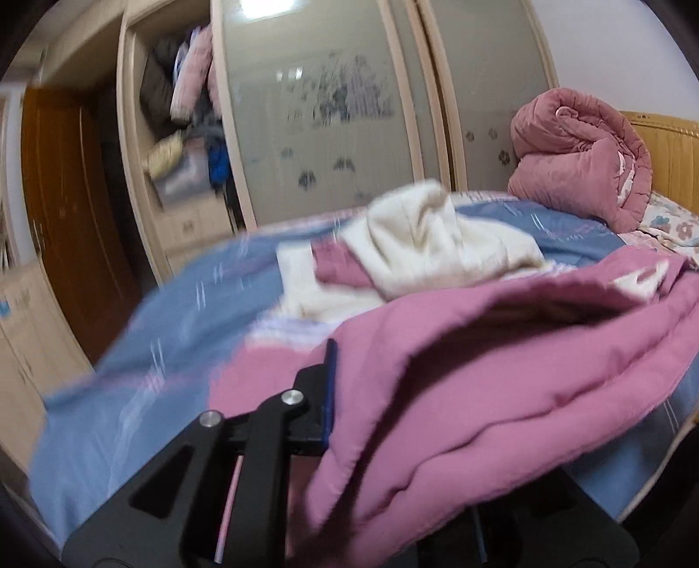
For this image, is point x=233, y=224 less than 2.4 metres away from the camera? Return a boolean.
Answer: True
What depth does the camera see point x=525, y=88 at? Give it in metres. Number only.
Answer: 0.95
